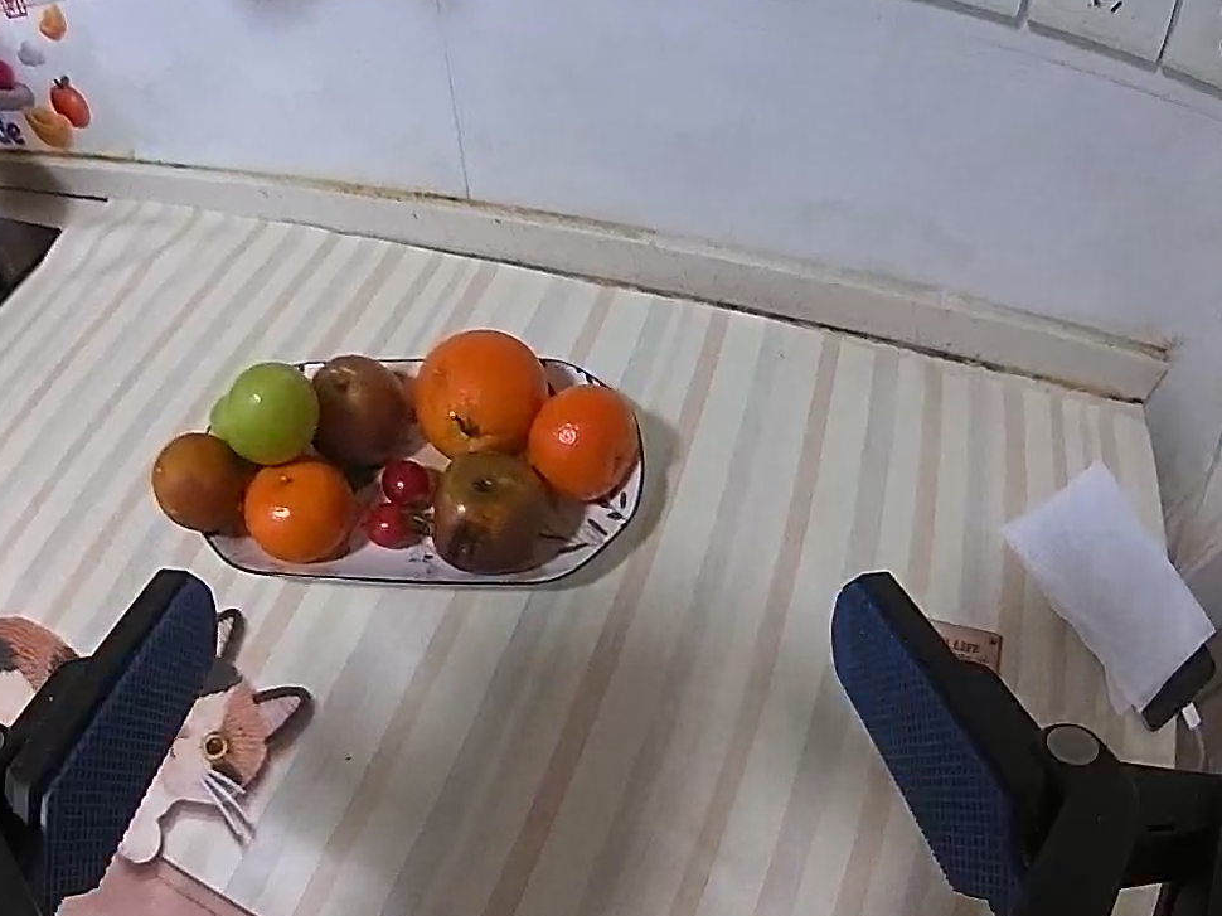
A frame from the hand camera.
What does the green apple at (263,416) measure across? Roughly 2.1 inches.
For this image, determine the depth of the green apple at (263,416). Roughly 15.7 inches.
